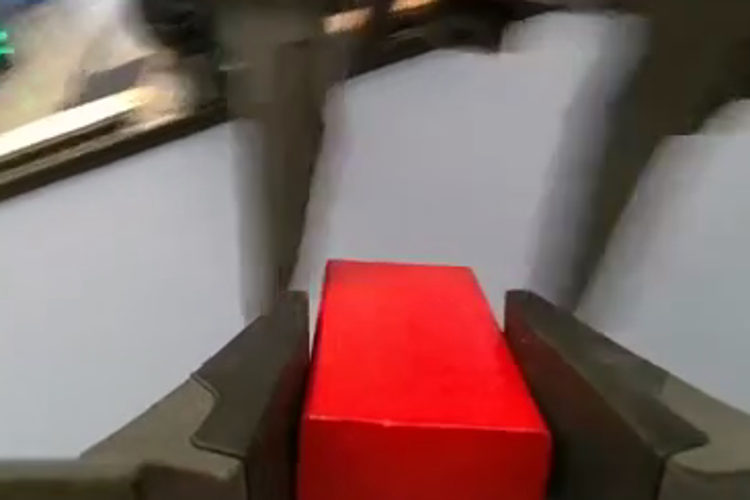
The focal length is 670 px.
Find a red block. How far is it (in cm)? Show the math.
Position in the image: (427, 441)
Edge pixels: (308, 390), (531, 402)
Size in pixels = √((531 - 308)² + (402 - 390)²) = 223 px
Actual size ≈ 2.9 cm
Distance = focal length · actual size / size in pixels = 670 · 2.9 / 223 = 8.7 cm
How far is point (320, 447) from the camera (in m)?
0.081
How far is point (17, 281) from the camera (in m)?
0.484
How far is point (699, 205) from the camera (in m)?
0.333
